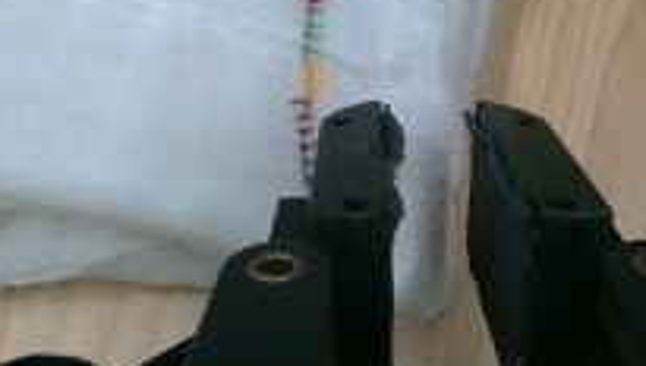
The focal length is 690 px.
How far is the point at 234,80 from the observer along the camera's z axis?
5.25 inches

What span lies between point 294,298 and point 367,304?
1.4cm

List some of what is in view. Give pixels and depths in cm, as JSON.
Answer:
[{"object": "cloth", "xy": [74, 39], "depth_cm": 13.9}]

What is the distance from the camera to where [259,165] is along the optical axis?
130 mm

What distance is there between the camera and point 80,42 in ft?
0.454

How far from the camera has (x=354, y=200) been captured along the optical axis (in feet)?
0.265

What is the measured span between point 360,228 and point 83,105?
0.078m

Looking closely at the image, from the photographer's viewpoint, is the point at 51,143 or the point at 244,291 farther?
the point at 51,143

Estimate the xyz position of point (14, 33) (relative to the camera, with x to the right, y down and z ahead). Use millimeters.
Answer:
(-60, -30, 140)

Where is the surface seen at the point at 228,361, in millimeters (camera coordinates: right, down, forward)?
(-8, 16, 62)

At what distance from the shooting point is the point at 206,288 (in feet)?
0.470

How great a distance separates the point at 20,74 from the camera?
0.137 meters

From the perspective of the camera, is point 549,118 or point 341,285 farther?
point 549,118

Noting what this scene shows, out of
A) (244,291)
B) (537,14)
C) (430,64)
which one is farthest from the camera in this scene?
(537,14)

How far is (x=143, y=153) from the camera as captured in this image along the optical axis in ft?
0.432

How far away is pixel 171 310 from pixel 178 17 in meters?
0.059

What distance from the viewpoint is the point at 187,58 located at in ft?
0.444

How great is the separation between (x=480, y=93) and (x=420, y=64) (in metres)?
0.027
